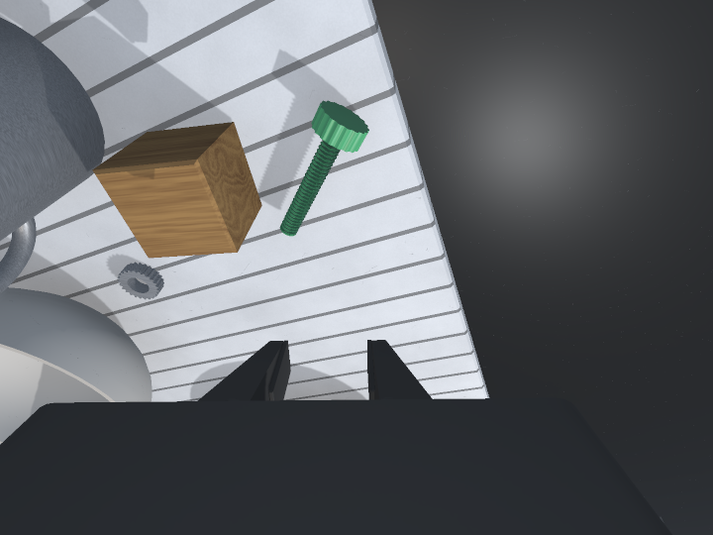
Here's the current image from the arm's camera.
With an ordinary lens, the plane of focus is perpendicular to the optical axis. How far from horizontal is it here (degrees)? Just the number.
40
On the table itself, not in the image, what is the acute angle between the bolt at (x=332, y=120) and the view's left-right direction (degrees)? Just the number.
62
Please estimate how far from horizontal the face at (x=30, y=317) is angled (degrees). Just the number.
77
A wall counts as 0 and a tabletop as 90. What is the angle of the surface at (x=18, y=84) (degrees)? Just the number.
0
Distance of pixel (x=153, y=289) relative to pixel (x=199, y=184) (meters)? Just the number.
0.131
